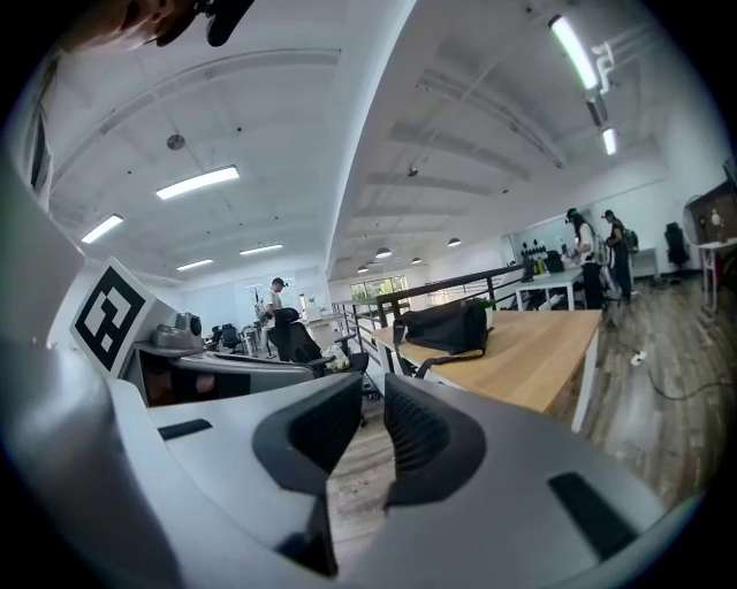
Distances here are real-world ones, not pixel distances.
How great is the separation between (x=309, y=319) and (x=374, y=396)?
5.766ft

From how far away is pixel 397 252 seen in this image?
6999mm

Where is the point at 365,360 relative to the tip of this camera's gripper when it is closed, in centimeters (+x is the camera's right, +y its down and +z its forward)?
(-3.5, 58.7, 139.4)

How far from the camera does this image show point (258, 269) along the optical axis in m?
5.241

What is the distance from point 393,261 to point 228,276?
6060mm

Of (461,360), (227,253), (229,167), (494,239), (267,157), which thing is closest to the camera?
(461,360)

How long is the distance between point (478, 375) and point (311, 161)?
151.95 inches

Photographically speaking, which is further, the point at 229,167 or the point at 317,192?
the point at 317,192

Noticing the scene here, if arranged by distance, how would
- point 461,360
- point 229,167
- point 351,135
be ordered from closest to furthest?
point 461,360, point 351,135, point 229,167

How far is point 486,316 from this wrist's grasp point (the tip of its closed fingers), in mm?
636

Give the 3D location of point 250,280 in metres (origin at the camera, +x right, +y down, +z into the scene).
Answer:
(-3.972, -0.319, 5.104)

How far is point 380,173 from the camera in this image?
357.5cm

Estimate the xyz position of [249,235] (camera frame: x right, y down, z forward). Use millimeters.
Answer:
(-3771, -1702, 4662)

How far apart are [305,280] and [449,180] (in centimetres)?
541.5

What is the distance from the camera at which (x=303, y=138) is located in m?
2.216

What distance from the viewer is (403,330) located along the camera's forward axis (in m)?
0.900

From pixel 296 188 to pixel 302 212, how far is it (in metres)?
1.110

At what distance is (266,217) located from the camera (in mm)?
4269

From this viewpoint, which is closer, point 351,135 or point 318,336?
point 351,135

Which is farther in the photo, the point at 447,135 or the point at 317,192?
the point at 317,192

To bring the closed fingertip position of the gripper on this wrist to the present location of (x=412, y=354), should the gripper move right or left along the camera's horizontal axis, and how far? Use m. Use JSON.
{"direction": "right", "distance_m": 0.194}

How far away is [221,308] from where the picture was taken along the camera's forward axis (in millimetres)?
4713

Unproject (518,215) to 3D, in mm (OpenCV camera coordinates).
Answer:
(4989, -2494, 4534)

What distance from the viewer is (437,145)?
2.765 meters

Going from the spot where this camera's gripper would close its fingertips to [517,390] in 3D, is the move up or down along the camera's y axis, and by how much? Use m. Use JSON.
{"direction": "down", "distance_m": 0.182}

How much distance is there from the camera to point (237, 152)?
1994 millimetres

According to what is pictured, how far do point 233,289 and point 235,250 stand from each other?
1316 mm
